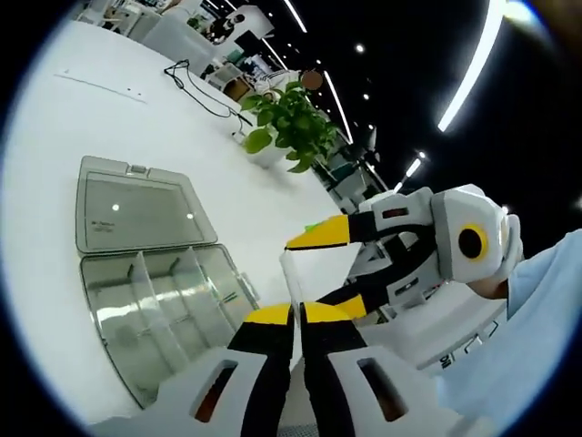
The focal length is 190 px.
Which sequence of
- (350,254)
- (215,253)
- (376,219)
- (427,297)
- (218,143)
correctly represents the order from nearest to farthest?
1. (376,219)
2. (215,253)
3. (218,143)
4. (350,254)
5. (427,297)

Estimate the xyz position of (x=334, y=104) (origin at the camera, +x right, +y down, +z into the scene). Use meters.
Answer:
(1.068, -3.143, 4.605)

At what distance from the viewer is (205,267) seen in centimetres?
20.6

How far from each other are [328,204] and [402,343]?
120.2 centimetres

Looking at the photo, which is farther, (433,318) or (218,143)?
(433,318)

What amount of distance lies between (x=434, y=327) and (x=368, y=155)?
2.038 metres

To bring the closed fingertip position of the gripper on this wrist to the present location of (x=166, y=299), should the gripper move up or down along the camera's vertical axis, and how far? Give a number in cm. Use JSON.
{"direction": "down", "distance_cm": 2.2}

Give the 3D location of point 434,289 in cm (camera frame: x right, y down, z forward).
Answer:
(198.5, 104.1, 207.9)

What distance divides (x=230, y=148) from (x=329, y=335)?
54.7 cm

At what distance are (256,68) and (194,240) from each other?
201.27 inches

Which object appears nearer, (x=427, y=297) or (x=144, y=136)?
(x=144, y=136)

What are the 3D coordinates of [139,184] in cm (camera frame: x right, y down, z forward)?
(-18.0, -3.8, 16.4)

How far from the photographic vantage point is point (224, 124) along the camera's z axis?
0.593 metres

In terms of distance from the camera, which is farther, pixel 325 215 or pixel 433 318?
pixel 433 318

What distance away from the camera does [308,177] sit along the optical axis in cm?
144.3

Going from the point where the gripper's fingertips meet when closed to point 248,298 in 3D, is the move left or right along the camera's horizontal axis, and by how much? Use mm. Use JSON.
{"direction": "left", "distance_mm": 54}

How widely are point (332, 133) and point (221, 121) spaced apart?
0.395 metres

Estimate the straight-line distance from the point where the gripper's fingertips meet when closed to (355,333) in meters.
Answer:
0.053

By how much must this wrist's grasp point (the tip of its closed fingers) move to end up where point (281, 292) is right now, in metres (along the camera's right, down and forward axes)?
(-0.028, 0.071, 0.197)

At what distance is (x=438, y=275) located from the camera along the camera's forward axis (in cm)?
13.2

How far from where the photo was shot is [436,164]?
3206mm

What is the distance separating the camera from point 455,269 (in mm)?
110

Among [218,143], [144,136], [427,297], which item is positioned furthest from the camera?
[427,297]

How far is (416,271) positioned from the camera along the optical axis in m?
0.133

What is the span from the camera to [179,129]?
33.6 cm

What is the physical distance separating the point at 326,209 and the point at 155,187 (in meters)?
1.033

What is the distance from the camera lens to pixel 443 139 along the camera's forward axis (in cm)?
253.9
